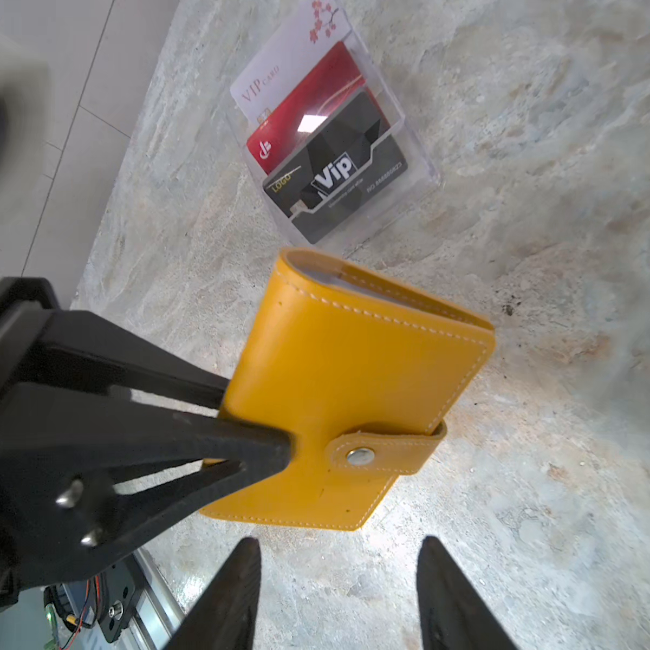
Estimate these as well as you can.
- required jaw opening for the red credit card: 2.8 centimetres
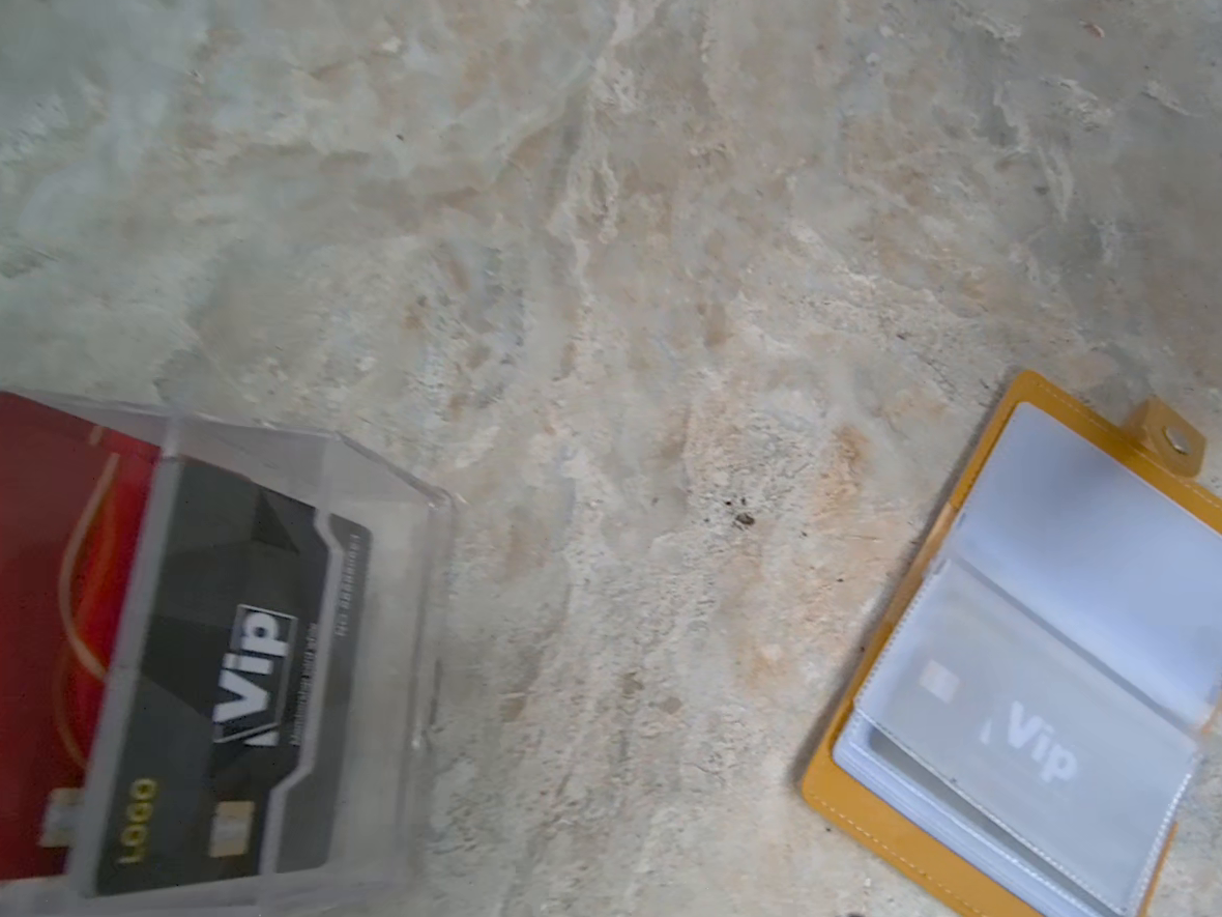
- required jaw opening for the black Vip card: 4.9 centimetres
